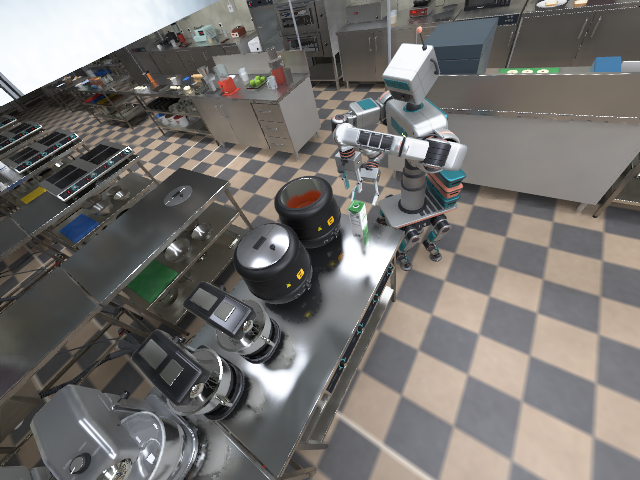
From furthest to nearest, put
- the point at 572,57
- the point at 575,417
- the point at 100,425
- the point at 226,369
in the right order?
the point at 572,57 → the point at 575,417 → the point at 226,369 → the point at 100,425

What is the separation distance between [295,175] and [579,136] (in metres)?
2.65

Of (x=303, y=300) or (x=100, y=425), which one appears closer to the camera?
(x=100, y=425)

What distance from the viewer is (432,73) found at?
117.7cm

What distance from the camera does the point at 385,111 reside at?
5.209 feet

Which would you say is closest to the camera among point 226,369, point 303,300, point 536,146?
point 226,369

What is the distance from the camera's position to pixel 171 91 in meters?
4.00

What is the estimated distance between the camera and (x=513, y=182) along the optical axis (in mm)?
2228

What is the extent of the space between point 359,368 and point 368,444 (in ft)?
1.38

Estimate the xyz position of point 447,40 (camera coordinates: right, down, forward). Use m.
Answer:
(0.915, -1.432, 1.857)

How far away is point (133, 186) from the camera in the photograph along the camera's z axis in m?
3.10

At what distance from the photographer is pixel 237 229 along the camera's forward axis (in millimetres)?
2679

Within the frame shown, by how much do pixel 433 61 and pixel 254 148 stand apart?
3400mm

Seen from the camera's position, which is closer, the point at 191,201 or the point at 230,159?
the point at 191,201

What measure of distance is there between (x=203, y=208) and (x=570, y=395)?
2.65m

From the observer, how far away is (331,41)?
4.09m

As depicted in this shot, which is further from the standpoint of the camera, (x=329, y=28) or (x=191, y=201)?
(x=329, y=28)

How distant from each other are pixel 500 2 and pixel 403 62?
10.629 ft

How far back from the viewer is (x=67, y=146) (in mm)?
3548

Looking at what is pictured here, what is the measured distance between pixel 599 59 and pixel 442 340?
2.12 meters

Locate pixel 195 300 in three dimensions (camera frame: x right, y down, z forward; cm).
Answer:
(-49.2, 23.9, 102.2)

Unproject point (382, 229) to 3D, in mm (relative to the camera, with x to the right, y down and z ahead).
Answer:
(351, -59, 1452)

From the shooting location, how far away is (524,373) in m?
1.60
